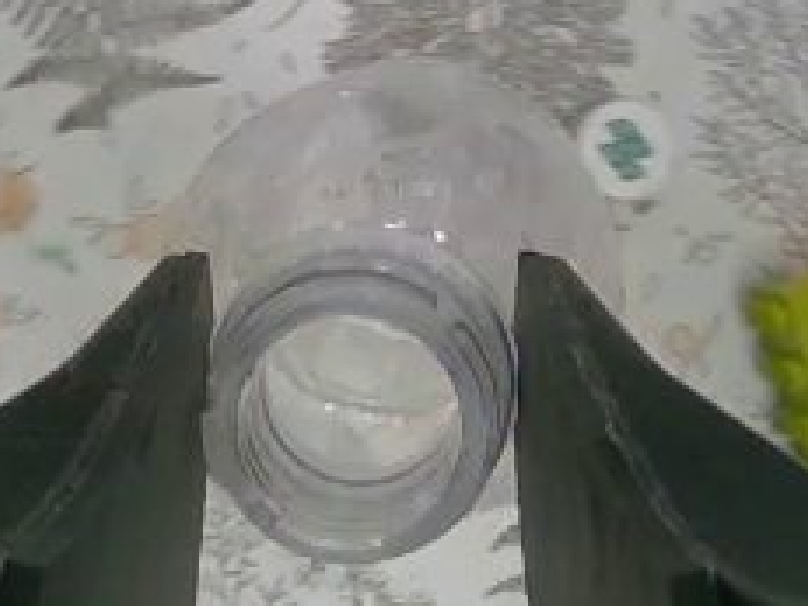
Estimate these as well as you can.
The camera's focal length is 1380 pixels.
**Question:** Would the white cap located at 627,141 be left of centre in a horizontally flipped copy of this image?
**Answer:** Yes.

**Question:** If x runs from the photo's left edge rightward, is the bottle located at 431,169's x minus the white cap located at 627,141's x negative?
**Answer:** Yes.

**Question:** With view-space z negative in front of the camera, would the white cap located at 627,141 or the bottle located at 431,169 have a z of smaller magnitude? Answer the white cap located at 627,141 or the bottle located at 431,169.
**Answer:** The bottle.

